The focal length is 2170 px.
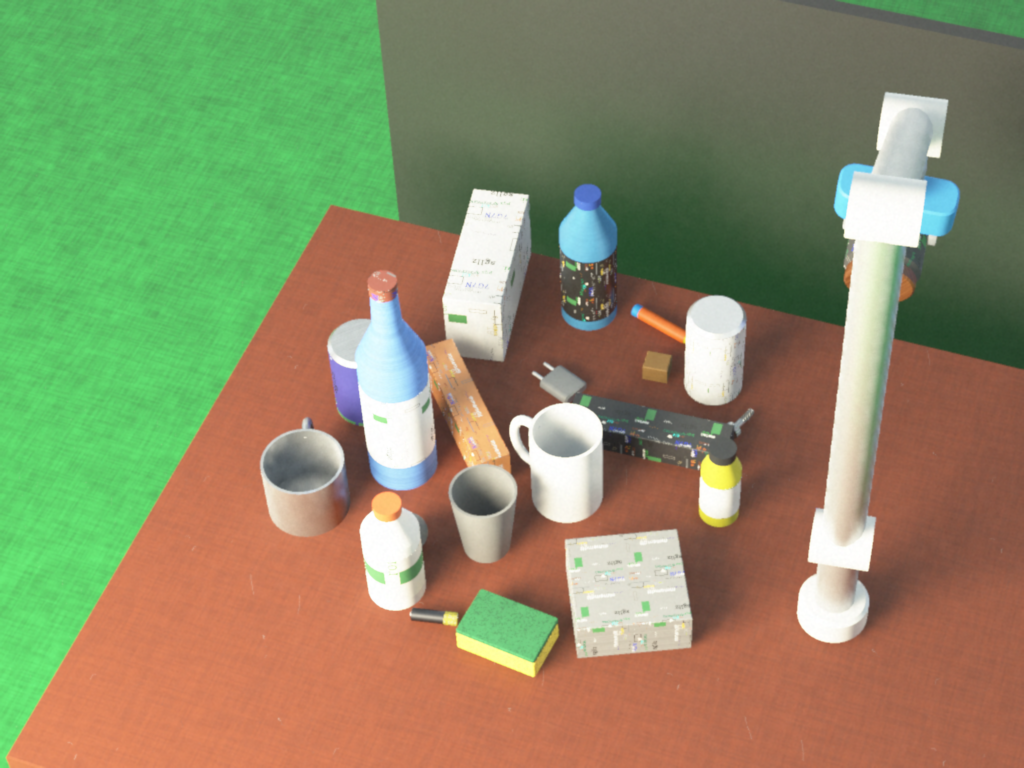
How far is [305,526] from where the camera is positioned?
2.377m

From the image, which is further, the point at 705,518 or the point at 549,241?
the point at 549,241

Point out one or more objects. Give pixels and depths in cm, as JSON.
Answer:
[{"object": "bottle", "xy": [588, 262], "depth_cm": 248.7}]

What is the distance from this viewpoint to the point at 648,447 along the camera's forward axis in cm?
242.7

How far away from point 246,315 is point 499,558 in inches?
51.79

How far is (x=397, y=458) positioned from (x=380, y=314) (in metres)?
0.210

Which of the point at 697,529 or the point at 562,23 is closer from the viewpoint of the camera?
the point at 697,529

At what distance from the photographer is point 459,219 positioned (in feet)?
9.801

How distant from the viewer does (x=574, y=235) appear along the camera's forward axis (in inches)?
97.28

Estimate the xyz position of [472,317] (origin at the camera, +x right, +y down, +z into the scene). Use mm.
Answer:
(-45, -77, 2498)

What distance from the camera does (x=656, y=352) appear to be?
8.265ft

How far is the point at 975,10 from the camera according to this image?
157.50 inches

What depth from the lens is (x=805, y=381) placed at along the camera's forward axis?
8.240 ft

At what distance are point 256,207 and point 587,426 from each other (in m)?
1.500

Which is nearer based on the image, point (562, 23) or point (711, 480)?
point (711, 480)

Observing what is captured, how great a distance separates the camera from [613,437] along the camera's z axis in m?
2.433

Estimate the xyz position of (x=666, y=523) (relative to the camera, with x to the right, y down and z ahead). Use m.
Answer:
(0.170, 0.153, 2.385)

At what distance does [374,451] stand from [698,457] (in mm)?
360
